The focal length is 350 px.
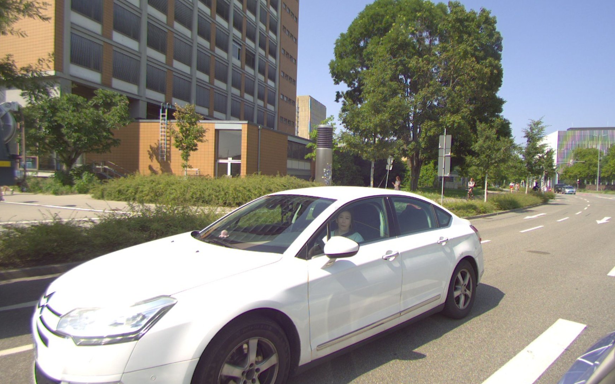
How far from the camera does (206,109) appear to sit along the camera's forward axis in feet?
129

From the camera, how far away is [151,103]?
104ft

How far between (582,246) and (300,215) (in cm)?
844

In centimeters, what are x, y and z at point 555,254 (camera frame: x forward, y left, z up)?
(774, -541, -131)

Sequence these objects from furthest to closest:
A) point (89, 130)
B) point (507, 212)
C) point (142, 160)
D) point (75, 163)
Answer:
point (75, 163), point (142, 160), point (89, 130), point (507, 212)

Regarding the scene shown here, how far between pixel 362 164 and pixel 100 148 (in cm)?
3025

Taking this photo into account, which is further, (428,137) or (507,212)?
(428,137)

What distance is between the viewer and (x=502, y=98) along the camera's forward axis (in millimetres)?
29546

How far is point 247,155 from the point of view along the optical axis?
80.0 ft

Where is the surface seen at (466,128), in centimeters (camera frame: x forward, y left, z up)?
(2860, -1295, 502)

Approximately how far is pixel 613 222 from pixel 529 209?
22.8 ft

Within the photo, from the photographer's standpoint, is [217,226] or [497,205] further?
[497,205]

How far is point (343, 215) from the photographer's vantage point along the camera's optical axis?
3417mm

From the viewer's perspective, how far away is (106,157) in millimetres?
27103

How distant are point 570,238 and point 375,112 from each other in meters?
6.83

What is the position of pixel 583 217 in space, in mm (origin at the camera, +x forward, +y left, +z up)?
(17301, -13491, -1177)

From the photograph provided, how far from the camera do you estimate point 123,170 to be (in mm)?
26781

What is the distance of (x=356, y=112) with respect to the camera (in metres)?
12.4

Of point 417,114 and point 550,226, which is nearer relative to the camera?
point 550,226

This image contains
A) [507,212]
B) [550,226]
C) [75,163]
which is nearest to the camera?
[550,226]

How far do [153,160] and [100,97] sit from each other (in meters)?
5.30

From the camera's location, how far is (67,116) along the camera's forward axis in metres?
20.9

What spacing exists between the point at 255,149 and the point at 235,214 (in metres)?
22.1
